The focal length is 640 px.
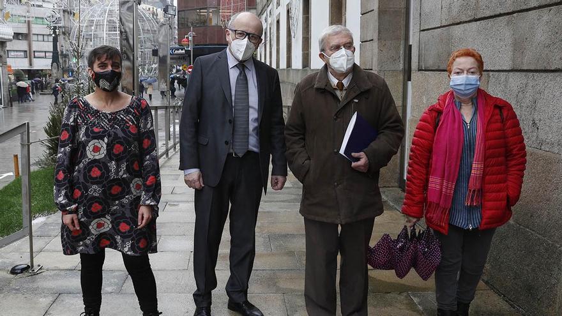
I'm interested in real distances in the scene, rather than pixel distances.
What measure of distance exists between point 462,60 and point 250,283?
2.41 metres

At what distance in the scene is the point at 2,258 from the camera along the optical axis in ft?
18.4

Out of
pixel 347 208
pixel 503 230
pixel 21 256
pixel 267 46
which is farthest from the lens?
pixel 267 46

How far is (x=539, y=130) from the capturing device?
4.26 meters

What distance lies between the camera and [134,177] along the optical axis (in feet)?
12.1

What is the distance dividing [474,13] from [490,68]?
0.59m

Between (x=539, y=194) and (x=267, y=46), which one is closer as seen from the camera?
(x=539, y=194)

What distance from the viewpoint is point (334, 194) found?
3666 millimetres

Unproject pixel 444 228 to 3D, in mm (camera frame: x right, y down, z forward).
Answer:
(964, 413, 3758)

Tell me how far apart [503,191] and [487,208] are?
13 centimetres

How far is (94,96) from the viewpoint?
12.1 feet

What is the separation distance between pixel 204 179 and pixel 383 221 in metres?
3.50

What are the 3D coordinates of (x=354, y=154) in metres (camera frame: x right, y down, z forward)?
(0.41, -0.02, 3.56)

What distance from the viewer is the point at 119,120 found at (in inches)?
142

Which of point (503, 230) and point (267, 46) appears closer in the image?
point (503, 230)

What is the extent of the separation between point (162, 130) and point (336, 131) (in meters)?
11.0

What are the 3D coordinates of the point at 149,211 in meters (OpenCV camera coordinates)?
(-0.75, 0.31, 3.65)

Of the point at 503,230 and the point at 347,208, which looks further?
the point at 503,230

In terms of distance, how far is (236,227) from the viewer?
14.1ft

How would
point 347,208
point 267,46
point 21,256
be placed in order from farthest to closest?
point 267,46 → point 21,256 → point 347,208

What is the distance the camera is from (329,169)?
367cm

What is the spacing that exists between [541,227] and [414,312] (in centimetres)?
101

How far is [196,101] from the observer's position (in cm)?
408
